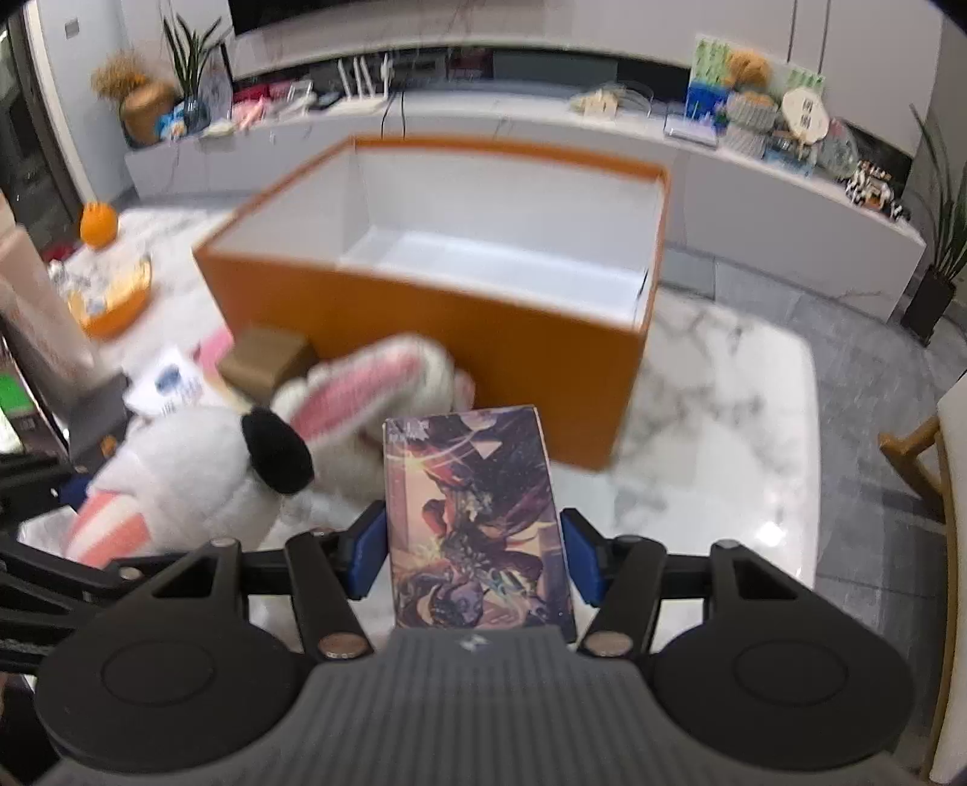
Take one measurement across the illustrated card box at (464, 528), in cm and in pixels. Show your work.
Physical span ≈ 4.8 cm
Endpoints: (388, 536), (559, 520)
Apparent span = √((559 − 388)² + (536 − 520)²) = 172 px
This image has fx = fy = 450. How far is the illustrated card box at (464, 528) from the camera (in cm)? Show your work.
Depth = focal length × physical span ÷ apparent span = 450 × 4.8 ÷ 172 = 12.6 cm
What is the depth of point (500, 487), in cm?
13.0
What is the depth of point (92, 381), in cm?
30.2
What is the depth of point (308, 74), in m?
1.321
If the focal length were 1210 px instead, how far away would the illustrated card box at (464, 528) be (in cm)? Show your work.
Depth = focal length × physical span ÷ apparent span = 1210 × 4.8 ÷ 172 = 33.8 cm
